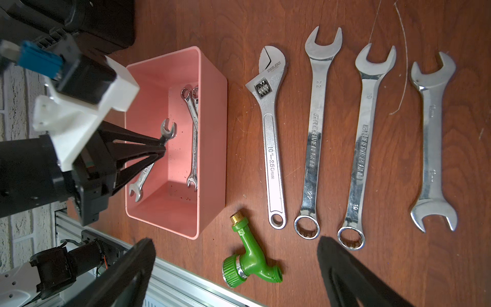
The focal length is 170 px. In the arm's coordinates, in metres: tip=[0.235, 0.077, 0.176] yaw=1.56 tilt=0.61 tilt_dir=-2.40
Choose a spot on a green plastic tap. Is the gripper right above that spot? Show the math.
Green plastic tap: pixel (249, 254)
Spot straight below the gripper: (290, 186)
Error right in the picture: about -0.054 m
Error up in the picture: about -0.098 m
Picture right, in the arm's axes = (cos(yaw), sin(yaw)) = (cos(1.56), sin(1.56)) = (0.011, 1.000)
Picture up, in the arm's axes = (-sin(yaw), cos(yaw)) = (-1.000, 0.011)
Move = error right * picture right + error up * picture up = -0.054 * (0.011, 1.000) + (-0.098) * (-1.000, 0.011) = (0.097, -0.055) m
New position = tip + move = (0.235, 0.077) + (0.097, -0.055) = (0.332, 0.022) m
Distance to move = sqrt(0.097^2 + (-0.055)^2) = 0.112 m
Lined up (within 0.02 m)? 0.112 >= 0.02, so no
